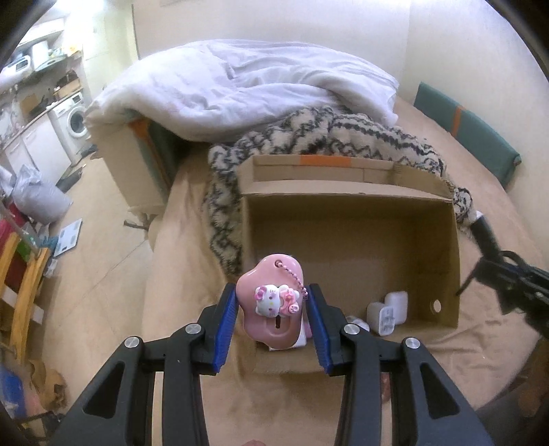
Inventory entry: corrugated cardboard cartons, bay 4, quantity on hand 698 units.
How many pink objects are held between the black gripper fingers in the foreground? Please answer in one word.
One.

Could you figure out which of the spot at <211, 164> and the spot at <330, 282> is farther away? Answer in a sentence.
It would be the spot at <211, 164>.

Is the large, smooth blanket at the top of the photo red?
No, the blanket is white.

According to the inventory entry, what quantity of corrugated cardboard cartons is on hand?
The quantity on hand is 698 units.

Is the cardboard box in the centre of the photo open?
Yes, the cardboard box is open.

